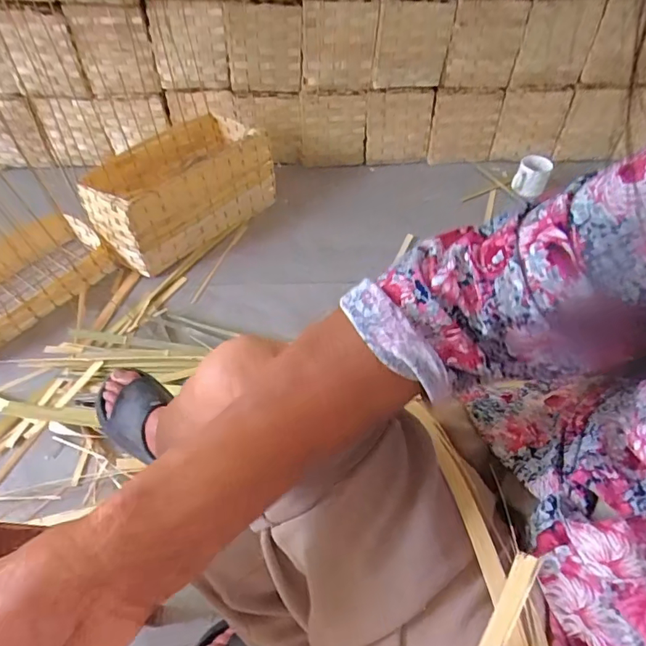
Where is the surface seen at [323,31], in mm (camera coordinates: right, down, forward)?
(1, -685, 1150)

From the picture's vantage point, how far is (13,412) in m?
0.87

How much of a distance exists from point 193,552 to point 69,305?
1.02m

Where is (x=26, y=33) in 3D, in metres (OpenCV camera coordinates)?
(-0.702, -0.686, 1.162)

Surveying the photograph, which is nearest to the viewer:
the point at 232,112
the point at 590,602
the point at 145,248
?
the point at 590,602

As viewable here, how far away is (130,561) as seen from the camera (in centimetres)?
21.4

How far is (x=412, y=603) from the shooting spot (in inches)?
10.49

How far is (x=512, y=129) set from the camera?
133.1cm

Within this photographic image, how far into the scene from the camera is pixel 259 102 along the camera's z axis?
4.280ft

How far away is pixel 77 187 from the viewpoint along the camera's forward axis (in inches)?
43.14

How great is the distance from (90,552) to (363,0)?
4.087ft

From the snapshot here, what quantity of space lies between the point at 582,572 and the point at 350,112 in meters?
1.26

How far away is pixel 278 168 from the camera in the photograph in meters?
1.34

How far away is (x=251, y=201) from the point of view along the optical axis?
125.7cm

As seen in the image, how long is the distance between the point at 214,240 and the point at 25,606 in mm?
1081

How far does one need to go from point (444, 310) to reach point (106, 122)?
139.6cm

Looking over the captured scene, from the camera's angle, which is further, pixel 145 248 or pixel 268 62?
pixel 268 62

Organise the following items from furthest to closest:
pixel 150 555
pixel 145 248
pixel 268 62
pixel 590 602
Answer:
pixel 268 62 → pixel 145 248 → pixel 590 602 → pixel 150 555

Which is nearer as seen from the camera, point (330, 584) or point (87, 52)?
point (330, 584)

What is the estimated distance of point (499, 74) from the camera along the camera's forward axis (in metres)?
1.25

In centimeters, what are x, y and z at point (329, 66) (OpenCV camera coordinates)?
(1.6, -63.9, 122.3)

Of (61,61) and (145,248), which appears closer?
(145,248)

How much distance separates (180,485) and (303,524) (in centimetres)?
10.2
